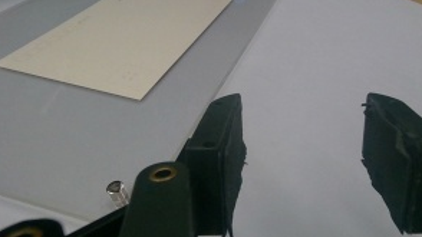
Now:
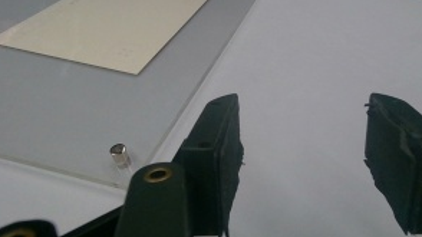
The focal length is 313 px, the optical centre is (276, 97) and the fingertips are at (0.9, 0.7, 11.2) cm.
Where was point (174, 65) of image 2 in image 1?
[179, 89]
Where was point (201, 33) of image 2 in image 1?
[208, 54]
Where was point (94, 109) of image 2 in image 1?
[93, 140]
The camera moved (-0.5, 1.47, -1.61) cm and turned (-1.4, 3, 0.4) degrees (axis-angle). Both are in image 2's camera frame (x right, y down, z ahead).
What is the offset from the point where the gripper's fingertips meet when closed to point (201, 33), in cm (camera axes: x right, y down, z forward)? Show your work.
Same point in image 1: (208, 54)
Lens distortion: small
With the camera's turn undone = (208, 54) rotated by (1.4, -3, -0.4) degrees = (190, 46)
Shift in y = 46 - 33 = 13 px
Pixels from centre = 46 - 97 = -51 px
Depth = (focal length * move down - pixels from centre * move ahead) / shift = (313 * 1.47 - (-51) * (-1.61)) / 13 = (460.11 - 82.11) / 13 = 378 / 13 = 29.1 cm
Right of the camera = (x - centre x) * depth / focal length = (201 - 276) * 29.1 / 313 = -7.0 cm
Down from the camera = (y - centre y) * depth / focal length = (33 - 97) * 29.1 / 313 = -6.0 cm
Offset = (right, down, depth) - fingertips = (-7.0, -6.0, 29.1) - (0.9, 0.7, 11.2) = (-7.9, -6.7, 17.9) cm
Between the fingers? no
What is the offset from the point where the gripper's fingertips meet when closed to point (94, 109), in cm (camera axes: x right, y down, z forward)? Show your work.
Same point in image 1: (93, 140)
Lens distortion: small
With the camera's turn undone = (93, 140) rotated by (1.4, -3, -0.4) degrees = (71, 135)
Shift in y = 135 - 109 = 26 px
Pixels from centre = 135 - 97 = 38 px
Depth = (focal length * move down - pixels from centre * move ahead) / shift = (313 * 1.47 - 38 * (-1.61)) / 26 = (460.11 - (-61.18)) / 26 = 521.29 / 26 = 20.0 cm
Right of the camera = (x - centre x) * depth / focal length = (94 - 276) * 20.0 / 313 = -11.6 cm
Down from the camera = (y - centre y) * depth / focal length = (109 - 97) * 20.0 / 313 = 0.8 cm
Offset = (right, down, depth) - fingertips = (-11.6, 0.8, 20.0) - (0.9, 0.7, 11.2) = (-12.5, 0.1, 8.8) cm
Between the fingers? no
